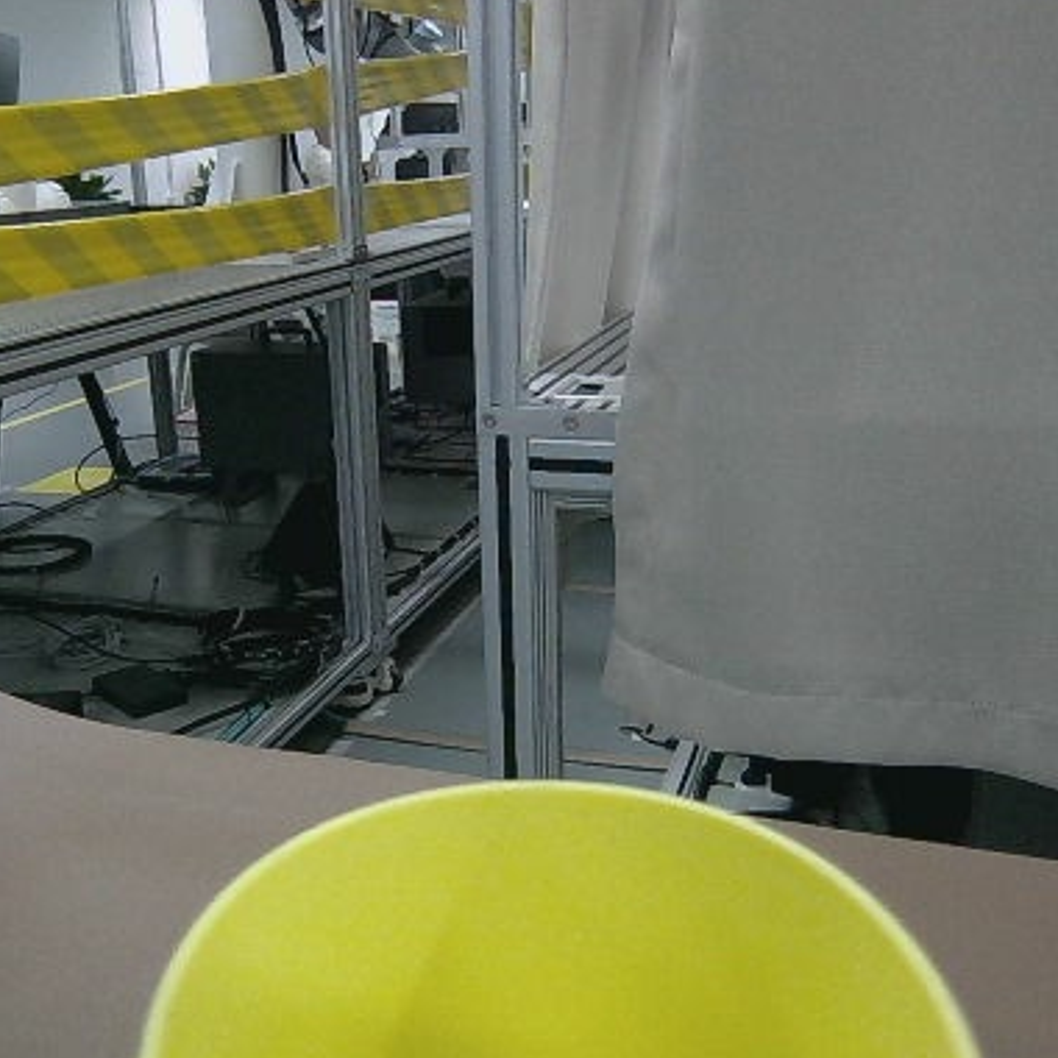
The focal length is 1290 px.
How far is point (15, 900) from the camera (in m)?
0.31
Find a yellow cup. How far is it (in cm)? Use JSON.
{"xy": [533, 998], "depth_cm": 16.8}
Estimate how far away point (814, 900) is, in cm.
14.3
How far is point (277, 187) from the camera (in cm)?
202.6
